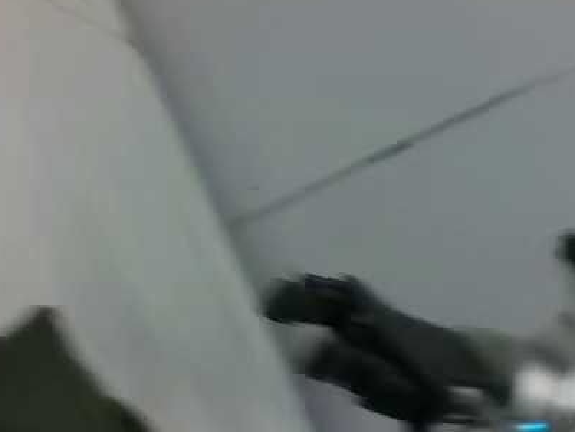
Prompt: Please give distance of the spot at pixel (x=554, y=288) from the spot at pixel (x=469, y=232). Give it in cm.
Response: 9.2 cm

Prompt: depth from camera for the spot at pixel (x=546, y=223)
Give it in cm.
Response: 82.5 cm

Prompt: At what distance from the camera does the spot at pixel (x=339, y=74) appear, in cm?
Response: 86.7 cm

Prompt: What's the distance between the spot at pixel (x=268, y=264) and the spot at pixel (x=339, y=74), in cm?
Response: 20.1 cm

